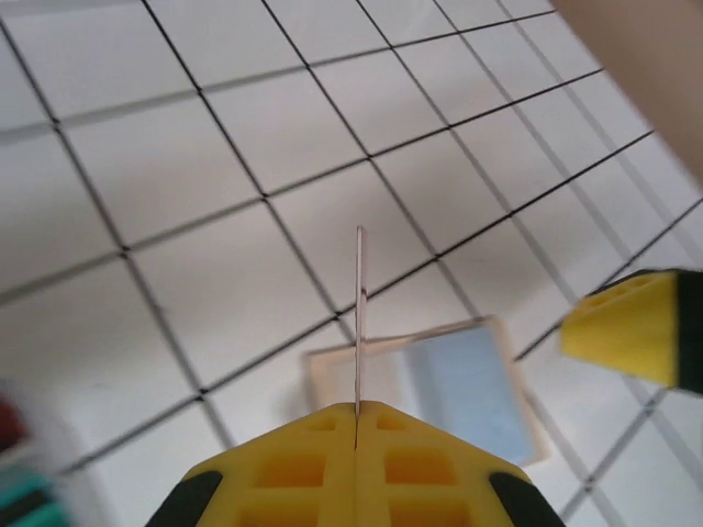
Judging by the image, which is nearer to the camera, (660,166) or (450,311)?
(450,311)

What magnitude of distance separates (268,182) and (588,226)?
0.312 m

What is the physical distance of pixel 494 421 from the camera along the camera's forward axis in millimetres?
301

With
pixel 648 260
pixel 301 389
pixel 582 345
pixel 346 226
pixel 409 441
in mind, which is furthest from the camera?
pixel 648 260

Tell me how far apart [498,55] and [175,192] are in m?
0.386

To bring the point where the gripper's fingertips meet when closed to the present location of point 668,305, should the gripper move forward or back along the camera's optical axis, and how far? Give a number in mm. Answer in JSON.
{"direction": "forward", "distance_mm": 107}

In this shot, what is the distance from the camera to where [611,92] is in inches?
20.99

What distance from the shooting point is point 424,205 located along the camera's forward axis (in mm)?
361

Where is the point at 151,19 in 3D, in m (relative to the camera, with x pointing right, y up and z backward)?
(-0.155, 0.193, -0.336)

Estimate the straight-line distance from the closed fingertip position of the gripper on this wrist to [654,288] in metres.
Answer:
0.182

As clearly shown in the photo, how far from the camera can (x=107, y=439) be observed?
8.92 inches

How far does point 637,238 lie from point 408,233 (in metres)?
0.268

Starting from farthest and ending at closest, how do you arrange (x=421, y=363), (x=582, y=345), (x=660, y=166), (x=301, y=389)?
1. (x=660, y=166)
2. (x=421, y=363)
3. (x=301, y=389)
4. (x=582, y=345)

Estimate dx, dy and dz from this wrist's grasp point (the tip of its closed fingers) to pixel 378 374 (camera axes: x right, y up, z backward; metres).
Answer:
(0.018, -0.038, -0.195)

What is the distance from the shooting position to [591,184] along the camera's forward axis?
450mm

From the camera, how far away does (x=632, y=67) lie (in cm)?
55.1

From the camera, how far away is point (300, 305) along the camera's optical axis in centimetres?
29.1

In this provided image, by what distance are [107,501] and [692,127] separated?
68.9 cm

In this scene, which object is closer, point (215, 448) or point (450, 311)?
point (215, 448)

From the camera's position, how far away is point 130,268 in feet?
0.863

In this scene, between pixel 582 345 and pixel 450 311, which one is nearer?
pixel 582 345

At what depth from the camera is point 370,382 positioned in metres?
0.284

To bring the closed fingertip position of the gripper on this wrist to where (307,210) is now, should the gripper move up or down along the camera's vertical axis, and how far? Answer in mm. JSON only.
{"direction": "up", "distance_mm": 75}

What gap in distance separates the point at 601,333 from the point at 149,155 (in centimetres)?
29.2

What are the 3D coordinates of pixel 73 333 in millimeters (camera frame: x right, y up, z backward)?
(-154, -37, -240)

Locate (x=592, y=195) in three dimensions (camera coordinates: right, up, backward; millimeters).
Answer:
(250, 72, -443)

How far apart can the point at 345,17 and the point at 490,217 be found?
0.237 metres
